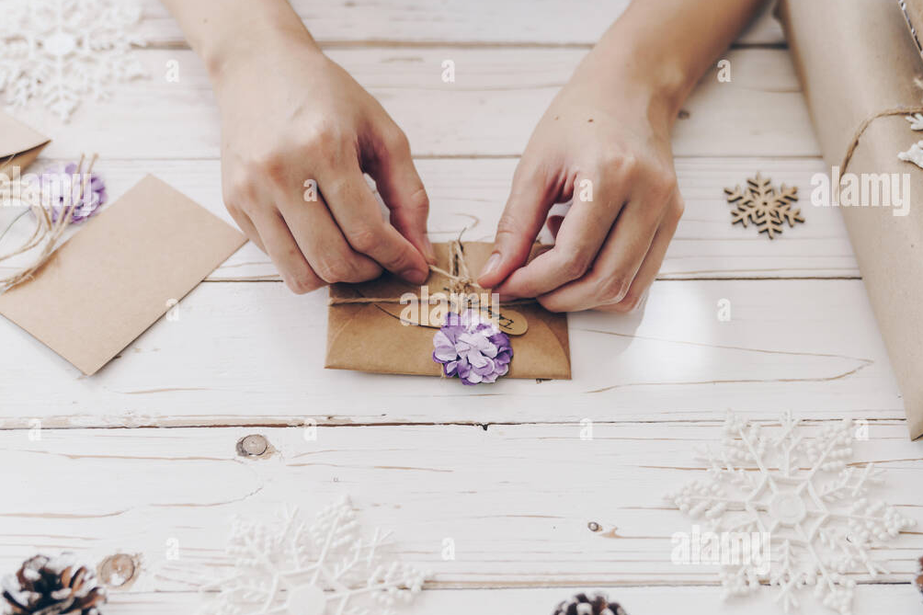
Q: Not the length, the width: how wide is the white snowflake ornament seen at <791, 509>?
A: Approx. 0.099 m.
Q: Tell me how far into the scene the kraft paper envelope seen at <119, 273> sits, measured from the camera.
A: Approx. 0.487 m.
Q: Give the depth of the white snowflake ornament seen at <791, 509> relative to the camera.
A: Approx. 0.449 m.
